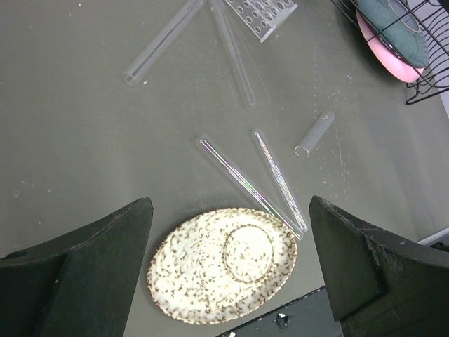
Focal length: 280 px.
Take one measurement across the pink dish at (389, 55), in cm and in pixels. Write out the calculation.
Physical size ≈ 14.2 cm
Edge pixels: (361, 31), (416, 79)
Apparent size = sqrt((416 - 361)^2 + (79 - 31)^2) = 73 px
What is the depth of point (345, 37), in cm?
51.9
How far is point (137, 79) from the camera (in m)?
0.307
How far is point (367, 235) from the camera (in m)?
0.090
